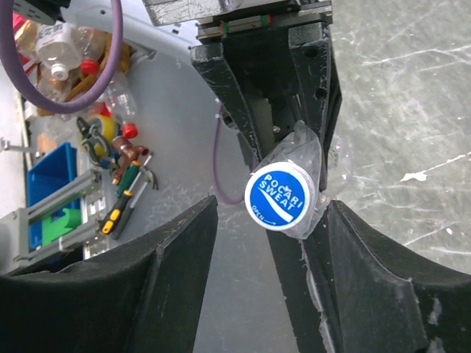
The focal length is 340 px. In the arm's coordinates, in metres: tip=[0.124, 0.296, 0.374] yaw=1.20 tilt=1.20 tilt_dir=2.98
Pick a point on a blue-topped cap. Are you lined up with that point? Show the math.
Blue-topped cap: at (279, 188)
Where the gripper would land if lowered vertically: (271, 206)
Error right in the picture ~ 0.004 m
Error up in the picture ~ 0.007 m
Picture right, in the arm's axes = (cos(yaw), sin(yaw)) = (cos(1.20), sin(1.20)) = (0.362, 0.932)
Picture up, in the arm's axes = (-sin(yaw), cos(yaw)) = (-0.932, 0.362)
Move = error right * picture right + error up * picture up = 0.004 * (0.362, 0.932) + 0.007 * (-0.932, 0.362) = (-0.005, 0.006) m
New position = tip + move = (0.124, 0.296) + (-0.005, 0.006) = (0.119, 0.302) m
Distance to move = sqrt((-0.005)**2 + 0.006**2) = 0.008 m
Lined up (within 0.02 m)? 0.008 < 0.02, so yes
